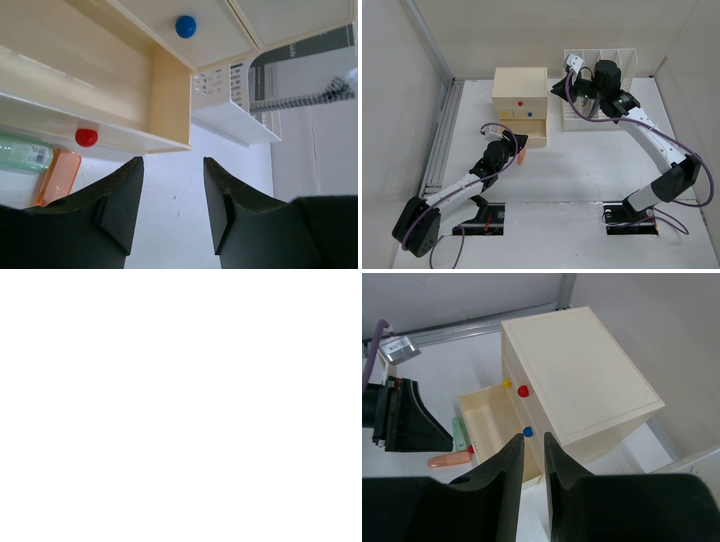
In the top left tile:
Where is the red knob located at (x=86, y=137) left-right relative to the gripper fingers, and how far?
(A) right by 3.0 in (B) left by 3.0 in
B
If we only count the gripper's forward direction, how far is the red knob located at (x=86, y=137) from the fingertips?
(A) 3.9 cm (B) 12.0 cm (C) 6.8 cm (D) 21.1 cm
A
